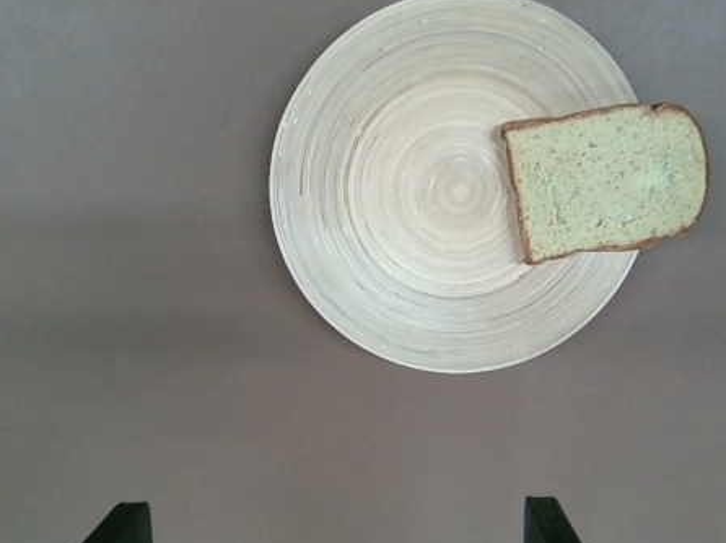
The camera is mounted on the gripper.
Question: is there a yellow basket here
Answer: No

Question: Range to the plate at pixel (x=409, y=202)? Use inches. Leave out the unit. It may not be in the frame, in which case answer "N/A".
Answer: 20.7

Question: Find the bread and give the pixel. It may not be in the frame, in which case answer "N/A".
Answer: (x=607, y=179)

